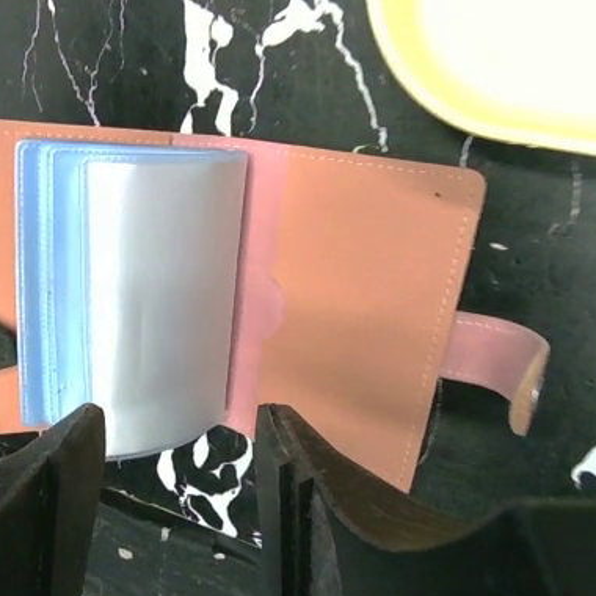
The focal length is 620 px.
(1) I want to know the distance between the gripper fingertips and the card holder at (126, 228). Answer in cm.
Solution: approx. 5.6 cm
(2) fingertips to the cream oval tray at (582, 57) under 9.2 cm?
Solution: no
